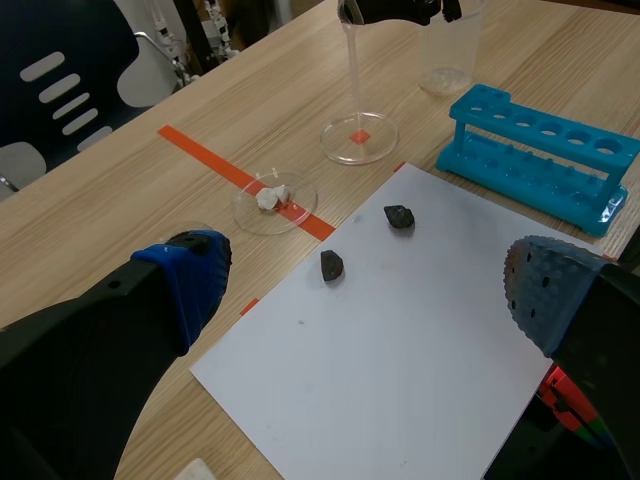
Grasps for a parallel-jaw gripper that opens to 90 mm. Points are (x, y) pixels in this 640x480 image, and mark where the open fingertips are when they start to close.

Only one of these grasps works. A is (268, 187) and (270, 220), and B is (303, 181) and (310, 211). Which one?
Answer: A

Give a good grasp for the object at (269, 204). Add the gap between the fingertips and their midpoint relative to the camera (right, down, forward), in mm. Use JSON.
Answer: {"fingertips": [[265, 182], [284, 221]], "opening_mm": 66, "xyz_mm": [-52, -49, 420]}

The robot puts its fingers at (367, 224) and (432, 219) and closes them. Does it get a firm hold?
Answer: Yes

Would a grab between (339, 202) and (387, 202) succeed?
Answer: No

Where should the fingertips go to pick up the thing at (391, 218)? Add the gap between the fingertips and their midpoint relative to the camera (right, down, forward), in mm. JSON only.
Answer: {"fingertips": [[374, 221], [425, 221]], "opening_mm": 48, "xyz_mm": [72, -24, 376]}

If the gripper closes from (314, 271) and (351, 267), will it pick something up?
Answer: Yes

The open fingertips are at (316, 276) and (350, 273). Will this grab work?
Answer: Yes

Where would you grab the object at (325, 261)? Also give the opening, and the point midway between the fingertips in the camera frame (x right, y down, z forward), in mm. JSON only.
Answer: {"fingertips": [[311, 272], [355, 264]], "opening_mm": 40, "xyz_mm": [9, 19, 355]}

